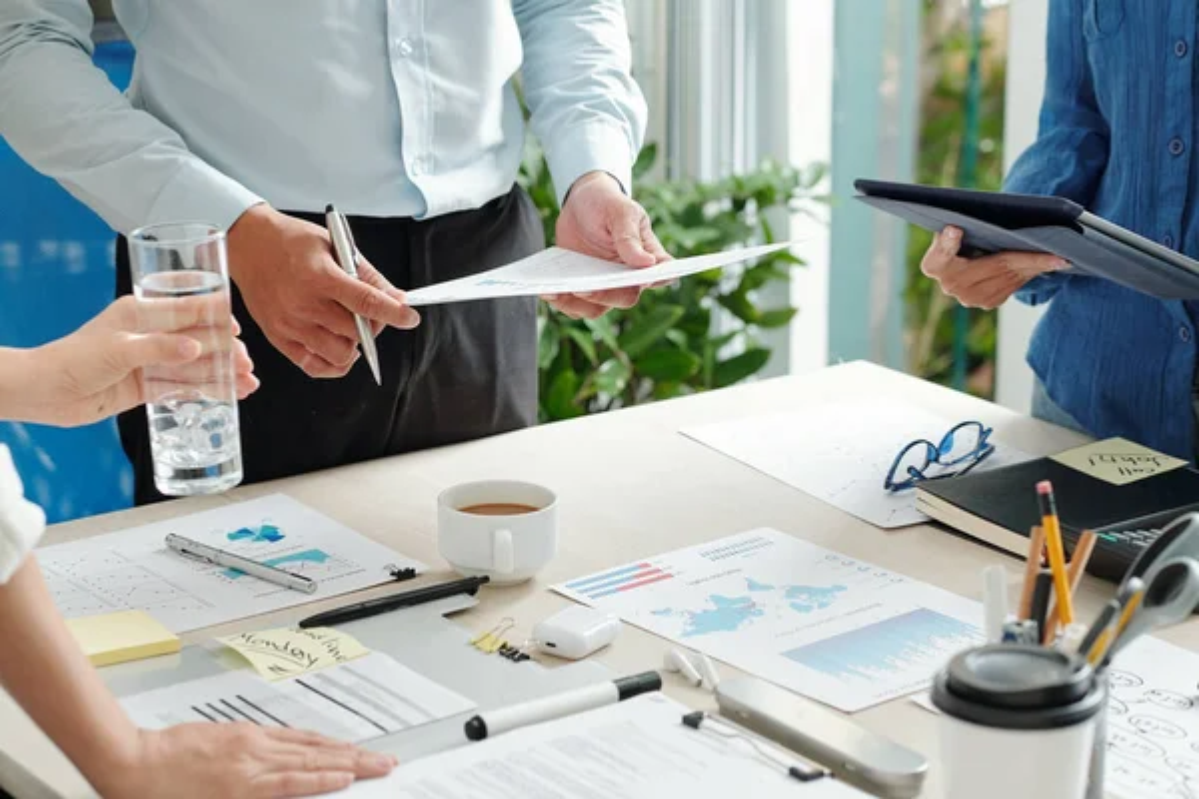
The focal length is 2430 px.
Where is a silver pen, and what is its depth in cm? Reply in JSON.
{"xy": [352, 270], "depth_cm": 180.2}
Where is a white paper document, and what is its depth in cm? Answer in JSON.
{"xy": [794, 614], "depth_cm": 166.2}
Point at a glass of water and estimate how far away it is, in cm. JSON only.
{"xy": [202, 380], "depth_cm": 161.3}
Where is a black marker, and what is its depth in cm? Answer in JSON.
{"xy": [562, 706], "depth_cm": 151.0}
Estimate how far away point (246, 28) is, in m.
1.990
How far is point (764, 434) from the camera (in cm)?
203.7
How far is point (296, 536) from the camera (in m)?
1.812
